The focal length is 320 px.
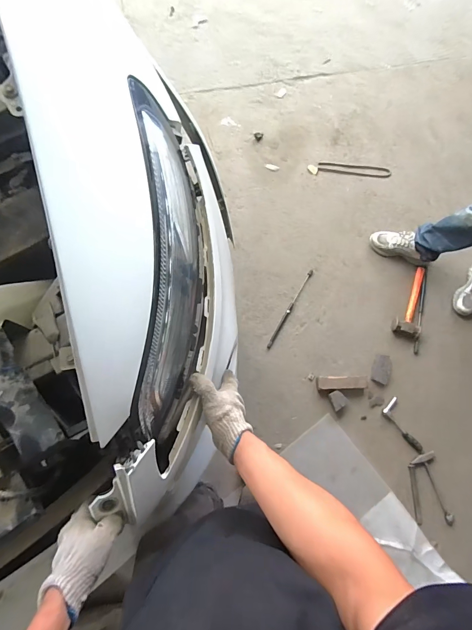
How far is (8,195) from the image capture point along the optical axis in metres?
0.566

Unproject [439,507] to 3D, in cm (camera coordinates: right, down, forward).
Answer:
(76.8, 72.8, 119.9)

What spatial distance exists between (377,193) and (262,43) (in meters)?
1.046

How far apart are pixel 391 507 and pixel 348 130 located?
1655 millimetres

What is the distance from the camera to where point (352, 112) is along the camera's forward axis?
167.3cm

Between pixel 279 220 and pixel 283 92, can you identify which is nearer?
pixel 279 220

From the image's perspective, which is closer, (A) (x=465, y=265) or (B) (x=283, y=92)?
(A) (x=465, y=265)

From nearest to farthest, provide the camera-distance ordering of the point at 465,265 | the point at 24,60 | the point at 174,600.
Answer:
the point at 174,600
the point at 24,60
the point at 465,265

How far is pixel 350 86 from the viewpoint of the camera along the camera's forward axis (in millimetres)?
1700

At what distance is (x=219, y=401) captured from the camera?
1.649 feet

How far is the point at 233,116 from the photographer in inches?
65.23

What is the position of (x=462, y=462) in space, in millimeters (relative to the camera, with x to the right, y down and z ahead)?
(841, 545, 1178)

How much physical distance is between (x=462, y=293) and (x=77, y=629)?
1.694m

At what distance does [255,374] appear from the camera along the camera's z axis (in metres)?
1.306

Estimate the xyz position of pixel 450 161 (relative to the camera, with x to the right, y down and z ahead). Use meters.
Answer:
(1.001, -0.714, 1.507)

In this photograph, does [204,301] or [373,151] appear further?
[373,151]

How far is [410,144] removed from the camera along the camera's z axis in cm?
163.3

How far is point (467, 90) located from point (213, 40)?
1.336 m

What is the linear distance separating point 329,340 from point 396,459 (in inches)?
20.48

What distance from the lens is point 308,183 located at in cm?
156.7

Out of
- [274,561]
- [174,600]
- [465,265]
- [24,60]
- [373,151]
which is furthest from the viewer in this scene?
[373,151]

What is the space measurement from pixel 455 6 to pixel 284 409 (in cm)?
234.9

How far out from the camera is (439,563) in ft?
3.772
